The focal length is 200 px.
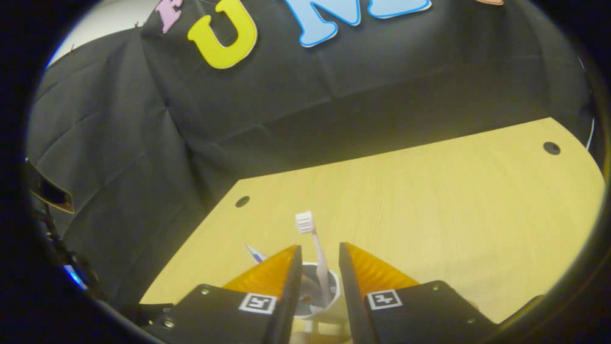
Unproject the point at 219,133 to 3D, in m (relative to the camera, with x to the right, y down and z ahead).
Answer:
(-0.346, -0.168, 0.717)

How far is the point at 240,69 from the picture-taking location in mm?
537

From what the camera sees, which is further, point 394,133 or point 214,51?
point 214,51

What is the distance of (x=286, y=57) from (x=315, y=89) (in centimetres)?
14.1

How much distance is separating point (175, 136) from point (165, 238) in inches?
22.45

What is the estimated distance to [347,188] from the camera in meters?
0.436

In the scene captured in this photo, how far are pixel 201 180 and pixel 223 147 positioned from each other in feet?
0.821

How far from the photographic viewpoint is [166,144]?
736mm

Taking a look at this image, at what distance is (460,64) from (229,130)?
0.765 metres

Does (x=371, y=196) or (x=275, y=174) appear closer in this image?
(x=371, y=196)

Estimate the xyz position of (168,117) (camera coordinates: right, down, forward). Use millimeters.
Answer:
(-669, -284, 741)

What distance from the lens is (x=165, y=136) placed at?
730 millimetres

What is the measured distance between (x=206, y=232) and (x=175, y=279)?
200 mm

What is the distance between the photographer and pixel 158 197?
2.249 feet

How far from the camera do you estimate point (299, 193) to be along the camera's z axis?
1.657 ft

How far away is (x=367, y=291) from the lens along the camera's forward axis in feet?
0.248

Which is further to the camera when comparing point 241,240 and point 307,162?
point 307,162

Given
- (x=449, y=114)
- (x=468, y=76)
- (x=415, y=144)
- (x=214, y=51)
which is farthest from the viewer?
(x=214, y=51)

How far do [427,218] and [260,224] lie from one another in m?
0.358

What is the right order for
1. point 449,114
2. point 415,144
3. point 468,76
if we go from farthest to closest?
point 415,144, point 449,114, point 468,76

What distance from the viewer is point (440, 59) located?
284 mm

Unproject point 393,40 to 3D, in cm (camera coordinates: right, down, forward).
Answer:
(19.4, -33.1, 31.0)

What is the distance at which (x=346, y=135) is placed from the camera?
21.10 inches
